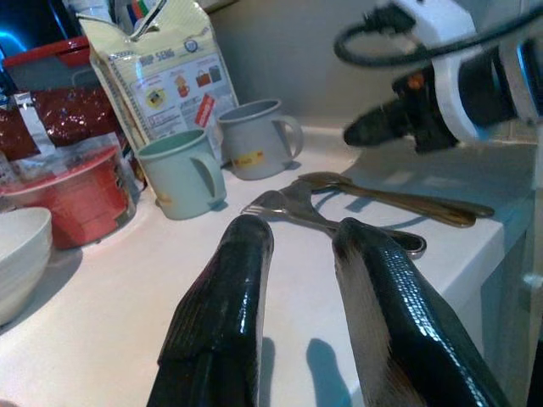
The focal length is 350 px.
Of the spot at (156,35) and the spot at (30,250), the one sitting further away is the spot at (156,35).
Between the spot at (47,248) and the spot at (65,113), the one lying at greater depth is the spot at (65,113).
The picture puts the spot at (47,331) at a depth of 27 centimetres.
